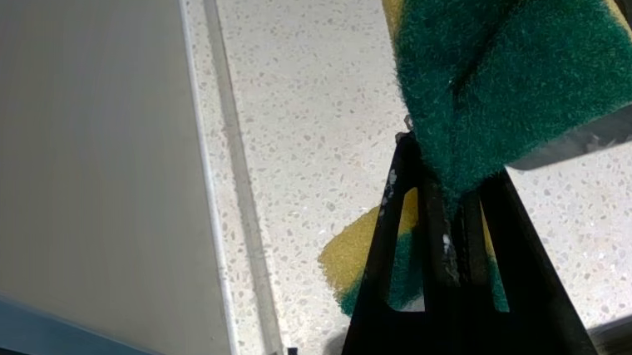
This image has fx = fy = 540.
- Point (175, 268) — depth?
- 230 mm
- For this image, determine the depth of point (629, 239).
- 295 mm
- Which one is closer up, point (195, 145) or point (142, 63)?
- point (142, 63)
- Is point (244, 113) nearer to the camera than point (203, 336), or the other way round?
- point (203, 336)
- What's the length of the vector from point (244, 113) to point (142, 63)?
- 116 mm
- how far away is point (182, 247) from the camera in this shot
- 245 mm
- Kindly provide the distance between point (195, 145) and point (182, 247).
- 83 mm
